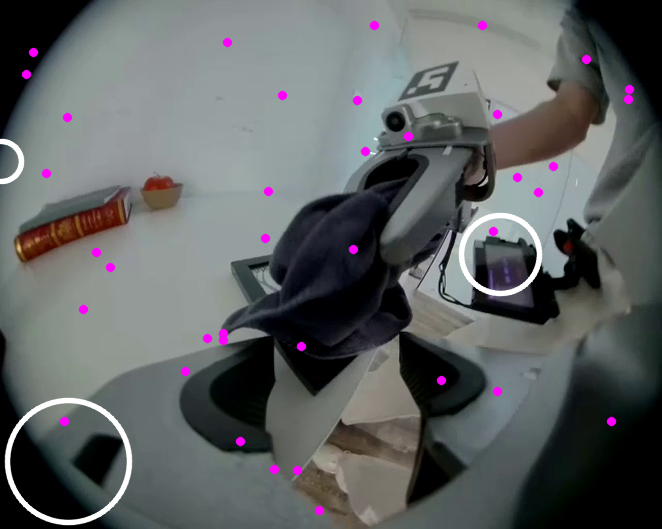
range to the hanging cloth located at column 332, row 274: 87 mm
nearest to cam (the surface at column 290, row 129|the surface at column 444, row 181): the surface at column 444, row 181
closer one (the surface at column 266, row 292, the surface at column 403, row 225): the surface at column 403, row 225
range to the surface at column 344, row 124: 739 mm
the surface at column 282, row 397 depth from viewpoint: 81 mm
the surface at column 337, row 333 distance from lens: 94 mm
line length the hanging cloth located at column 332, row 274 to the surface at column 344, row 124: 1060 mm
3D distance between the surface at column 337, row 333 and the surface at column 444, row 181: 131 mm
